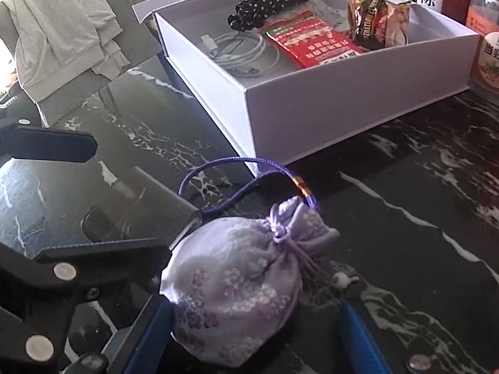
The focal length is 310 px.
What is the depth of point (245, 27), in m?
0.260
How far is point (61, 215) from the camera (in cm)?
19.6
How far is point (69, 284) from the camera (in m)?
0.077
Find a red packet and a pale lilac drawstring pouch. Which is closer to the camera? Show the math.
Red packet: at (305, 35), depth ≈ 23.5 cm
Pale lilac drawstring pouch: at (232, 277), depth ≈ 11.3 cm
Compare the depths: 11.3 < 23.5
Closer: pale lilac drawstring pouch
